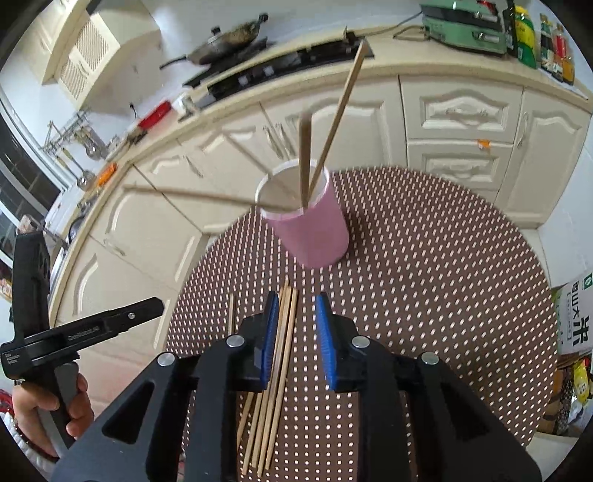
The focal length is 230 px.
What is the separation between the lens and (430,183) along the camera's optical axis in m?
0.29

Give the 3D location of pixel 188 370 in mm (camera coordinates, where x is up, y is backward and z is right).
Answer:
(-47, -67, -39)

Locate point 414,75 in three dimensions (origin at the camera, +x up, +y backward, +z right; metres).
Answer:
(0.416, -0.403, 0.296)

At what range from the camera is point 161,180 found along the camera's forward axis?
98.9 cm

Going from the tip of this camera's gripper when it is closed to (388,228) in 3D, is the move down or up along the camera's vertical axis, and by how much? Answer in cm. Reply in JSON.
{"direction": "up", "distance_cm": 5.3}

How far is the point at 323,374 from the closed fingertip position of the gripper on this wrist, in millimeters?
137

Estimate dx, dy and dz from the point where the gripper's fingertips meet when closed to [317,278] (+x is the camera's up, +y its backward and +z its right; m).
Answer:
(-0.009, -0.151, 0.025)

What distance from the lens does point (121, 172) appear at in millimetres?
851

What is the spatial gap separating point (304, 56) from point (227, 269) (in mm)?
687

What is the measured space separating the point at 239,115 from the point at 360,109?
36.7cm

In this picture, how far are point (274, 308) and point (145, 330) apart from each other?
4.143 feet

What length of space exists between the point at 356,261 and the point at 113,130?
74.10 inches

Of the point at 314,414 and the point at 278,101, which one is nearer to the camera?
the point at 314,414

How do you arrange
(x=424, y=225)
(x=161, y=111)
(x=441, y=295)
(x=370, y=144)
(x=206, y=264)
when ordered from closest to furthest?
(x=441, y=295) < (x=424, y=225) < (x=206, y=264) < (x=370, y=144) < (x=161, y=111)

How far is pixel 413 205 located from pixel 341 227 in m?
0.12

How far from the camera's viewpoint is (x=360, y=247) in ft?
0.92

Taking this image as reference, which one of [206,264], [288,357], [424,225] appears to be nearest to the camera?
[288,357]

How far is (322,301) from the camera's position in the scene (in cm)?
11.1

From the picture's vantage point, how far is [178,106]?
78.5 centimetres

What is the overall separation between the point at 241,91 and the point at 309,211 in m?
0.65

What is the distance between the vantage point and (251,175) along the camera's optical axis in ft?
2.88

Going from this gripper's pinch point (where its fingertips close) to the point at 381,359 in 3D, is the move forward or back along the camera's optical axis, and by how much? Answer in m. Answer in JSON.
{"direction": "back", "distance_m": 0.062}

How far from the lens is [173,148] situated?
31.12 inches

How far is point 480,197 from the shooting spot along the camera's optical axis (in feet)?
0.79

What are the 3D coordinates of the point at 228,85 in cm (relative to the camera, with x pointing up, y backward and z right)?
(59.1, -69.0, -25.3)
